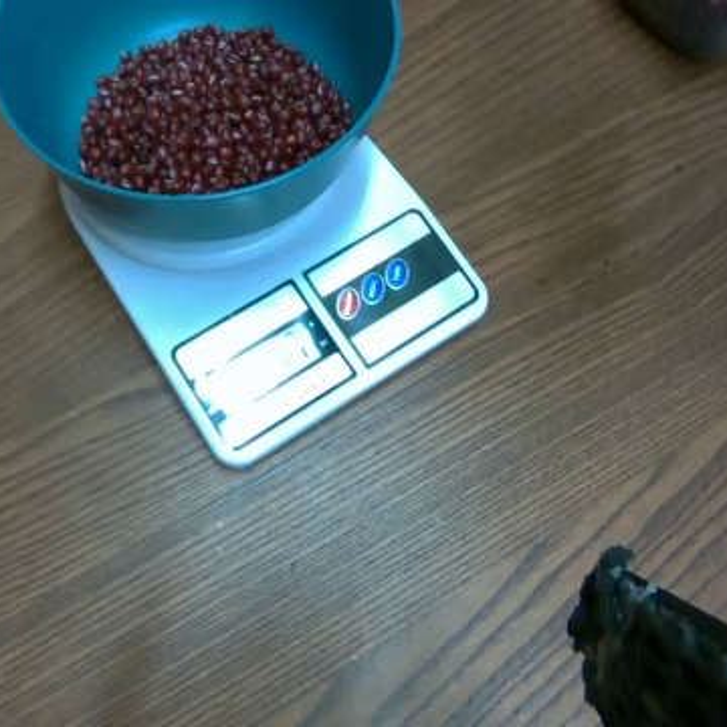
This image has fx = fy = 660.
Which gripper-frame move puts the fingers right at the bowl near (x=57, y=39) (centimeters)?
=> left 10.0 centimetres, up 7.6 centimetres, forward 26.0 centimetres
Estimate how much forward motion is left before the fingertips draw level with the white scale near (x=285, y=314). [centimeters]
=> approx. 21.7 centimetres
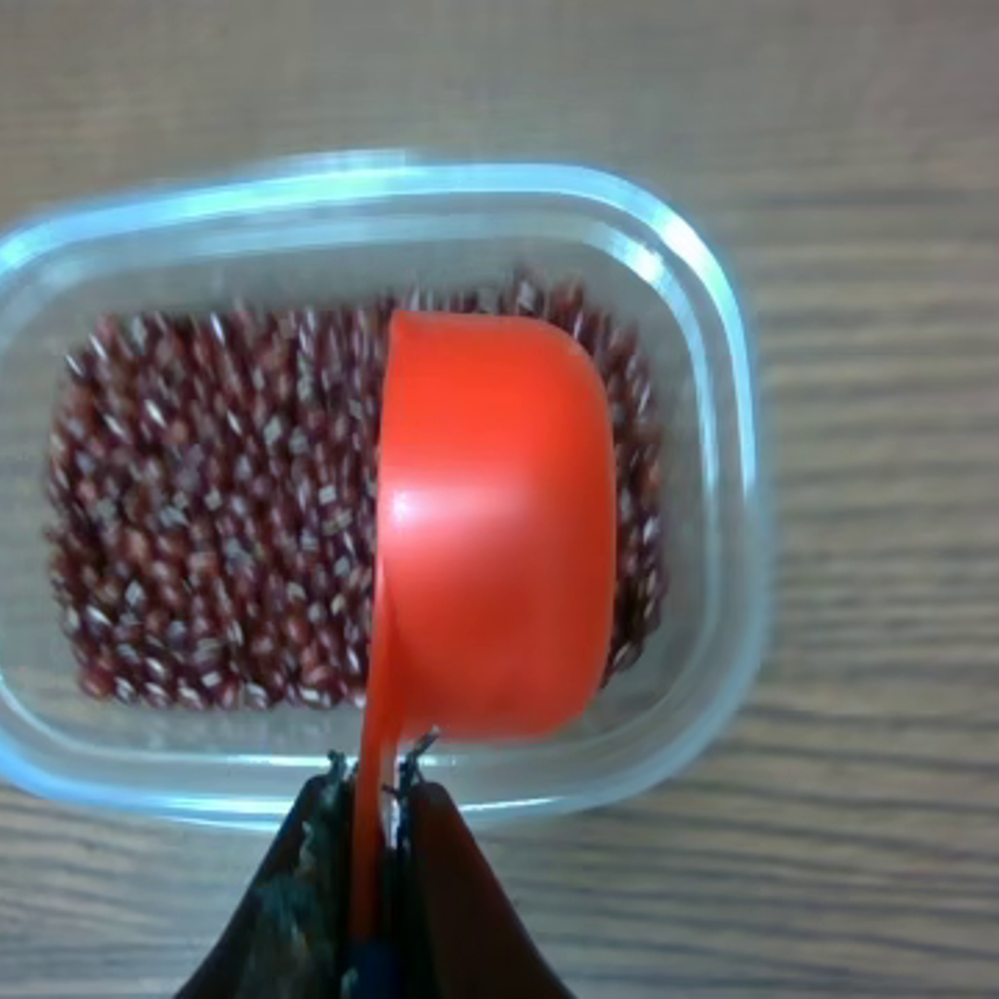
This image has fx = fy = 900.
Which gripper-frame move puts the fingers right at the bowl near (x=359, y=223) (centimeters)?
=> left 0.8 centimetres, up 4.7 centimetres, forward 10.4 centimetres
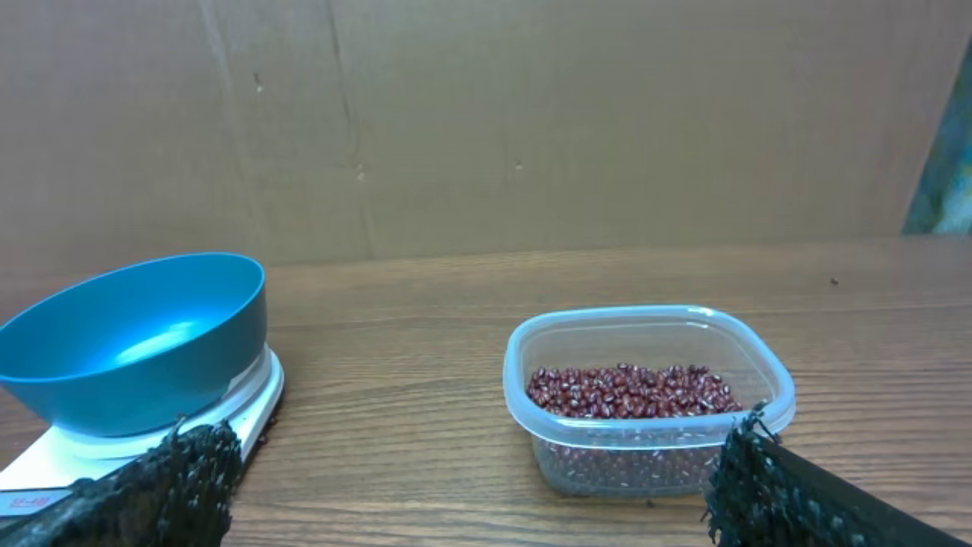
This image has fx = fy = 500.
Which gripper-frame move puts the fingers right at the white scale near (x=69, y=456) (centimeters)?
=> left 27.3 centimetres, down 17.4 centimetres, forward 16.9 centimetres
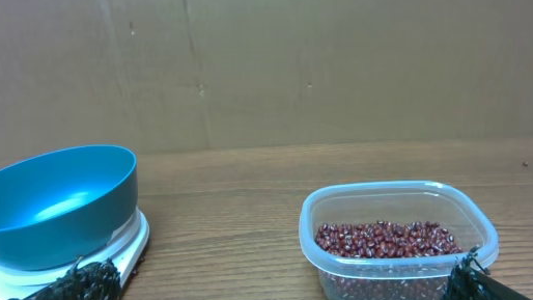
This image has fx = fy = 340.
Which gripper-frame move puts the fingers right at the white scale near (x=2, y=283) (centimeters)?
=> left 27.3 centimetres, down 17.4 centimetres, forward 16.9 centimetres
